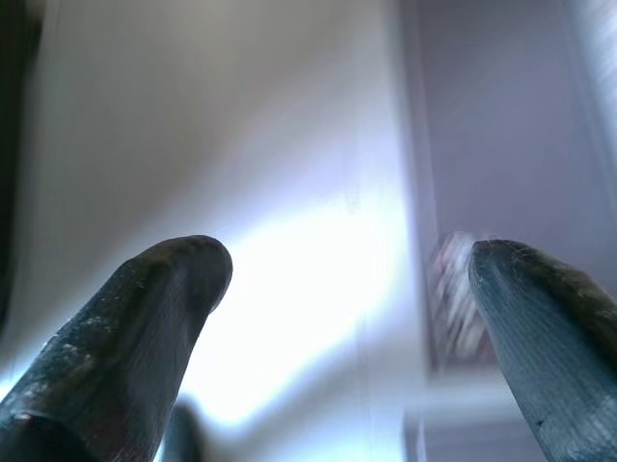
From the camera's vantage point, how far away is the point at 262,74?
836 millimetres

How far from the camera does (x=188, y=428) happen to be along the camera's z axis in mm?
617

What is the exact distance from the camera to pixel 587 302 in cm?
6.3

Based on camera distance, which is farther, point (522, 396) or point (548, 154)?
point (548, 154)

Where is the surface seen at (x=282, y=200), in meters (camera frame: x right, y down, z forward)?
(-0.047, -0.054, 0.779)

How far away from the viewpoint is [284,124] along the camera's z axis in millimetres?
816

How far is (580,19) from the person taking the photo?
0.802 metres

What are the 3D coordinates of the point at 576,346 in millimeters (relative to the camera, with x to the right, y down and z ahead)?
(44, 19, 63)

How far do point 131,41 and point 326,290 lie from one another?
0.662 meters

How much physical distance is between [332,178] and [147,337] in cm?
74.6

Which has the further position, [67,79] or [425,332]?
[67,79]

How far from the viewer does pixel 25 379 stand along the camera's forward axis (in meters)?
0.054

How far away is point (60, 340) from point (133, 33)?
94.5cm

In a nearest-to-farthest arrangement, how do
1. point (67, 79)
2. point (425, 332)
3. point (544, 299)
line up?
1. point (544, 299)
2. point (425, 332)
3. point (67, 79)

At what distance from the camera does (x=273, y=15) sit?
864 millimetres

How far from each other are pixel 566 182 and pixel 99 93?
976mm

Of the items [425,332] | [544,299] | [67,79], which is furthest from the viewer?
[67,79]

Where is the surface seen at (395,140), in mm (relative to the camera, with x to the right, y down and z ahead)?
(183, -180, 797)

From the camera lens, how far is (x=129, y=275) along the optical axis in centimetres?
6.8

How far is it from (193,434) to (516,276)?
662mm

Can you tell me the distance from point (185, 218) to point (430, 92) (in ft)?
1.851

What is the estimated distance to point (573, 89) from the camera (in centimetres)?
80.6

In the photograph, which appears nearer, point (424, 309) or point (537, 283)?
point (537, 283)
